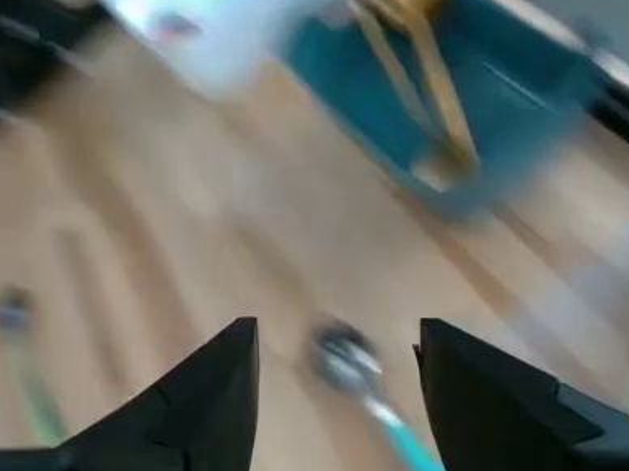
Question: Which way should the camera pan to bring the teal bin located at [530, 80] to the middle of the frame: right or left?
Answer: Right

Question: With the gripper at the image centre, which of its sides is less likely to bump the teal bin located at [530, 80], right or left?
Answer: Left

